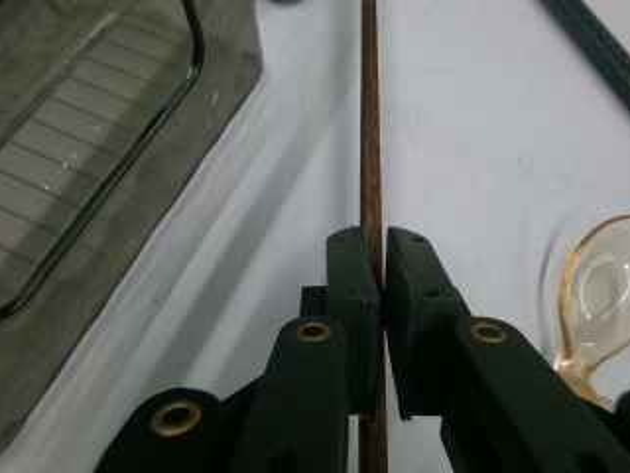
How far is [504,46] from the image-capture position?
0.546ft

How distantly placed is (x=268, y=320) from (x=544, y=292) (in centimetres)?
8.5

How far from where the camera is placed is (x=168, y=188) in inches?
5.23

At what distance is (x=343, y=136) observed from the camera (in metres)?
0.151

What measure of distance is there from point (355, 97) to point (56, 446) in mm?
141

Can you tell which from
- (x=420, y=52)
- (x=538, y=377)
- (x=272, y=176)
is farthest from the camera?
(x=420, y=52)

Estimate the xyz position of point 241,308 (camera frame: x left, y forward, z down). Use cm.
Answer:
(2.2, 12.8, 2.1)

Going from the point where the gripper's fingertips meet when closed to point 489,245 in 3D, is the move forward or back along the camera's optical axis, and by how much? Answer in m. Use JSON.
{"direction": "forward", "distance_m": 0.022}

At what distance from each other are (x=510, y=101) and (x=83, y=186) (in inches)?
6.05

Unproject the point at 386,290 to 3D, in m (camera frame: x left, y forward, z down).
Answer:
(-0.016, 0.093, 0.012)

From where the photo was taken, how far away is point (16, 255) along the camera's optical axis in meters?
0.134

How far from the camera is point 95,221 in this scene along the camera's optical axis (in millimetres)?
107

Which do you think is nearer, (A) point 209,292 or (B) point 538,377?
(B) point 538,377

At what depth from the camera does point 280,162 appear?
0.482 feet

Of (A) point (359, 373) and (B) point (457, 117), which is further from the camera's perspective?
(B) point (457, 117)

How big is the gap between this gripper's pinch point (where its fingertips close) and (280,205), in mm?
42

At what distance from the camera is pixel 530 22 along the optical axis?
171 mm

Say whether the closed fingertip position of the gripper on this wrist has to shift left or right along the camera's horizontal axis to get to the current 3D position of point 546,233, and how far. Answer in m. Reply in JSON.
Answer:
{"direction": "right", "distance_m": 0.060}

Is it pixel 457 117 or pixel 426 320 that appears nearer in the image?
pixel 426 320

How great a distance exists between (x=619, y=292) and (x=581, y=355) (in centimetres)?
2.5

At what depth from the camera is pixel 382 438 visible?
8.3 centimetres

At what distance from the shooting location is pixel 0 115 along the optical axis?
7.2 cm

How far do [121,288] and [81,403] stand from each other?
0.032 metres

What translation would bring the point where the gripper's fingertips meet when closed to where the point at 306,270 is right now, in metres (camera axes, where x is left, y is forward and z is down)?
(0.018, 0.019, 0.003)

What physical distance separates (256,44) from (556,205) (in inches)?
4.57

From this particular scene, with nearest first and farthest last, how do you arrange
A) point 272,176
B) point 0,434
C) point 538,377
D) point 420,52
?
point 538,377, point 0,434, point 272,176, point 420,52

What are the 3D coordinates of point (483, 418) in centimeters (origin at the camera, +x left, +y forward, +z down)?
(-2.3, 5.7, 2.5)
